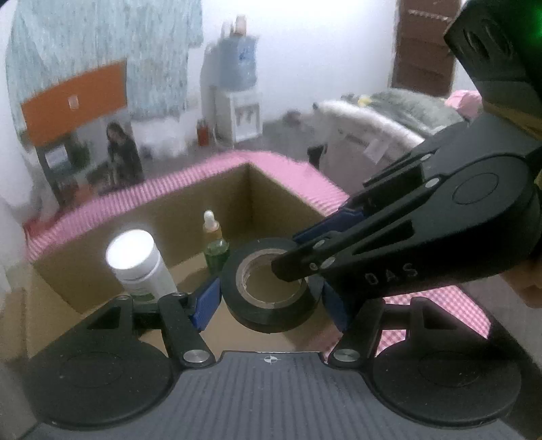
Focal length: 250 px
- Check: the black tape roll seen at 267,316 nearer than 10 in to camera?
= yep
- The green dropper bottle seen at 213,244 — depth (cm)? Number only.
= 28.7
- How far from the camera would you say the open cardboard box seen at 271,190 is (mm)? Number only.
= 307
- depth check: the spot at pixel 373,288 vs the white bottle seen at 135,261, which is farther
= white bottle seen at 135,261
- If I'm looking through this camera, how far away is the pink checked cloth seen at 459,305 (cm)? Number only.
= 27.1
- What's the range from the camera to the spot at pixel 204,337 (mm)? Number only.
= 253
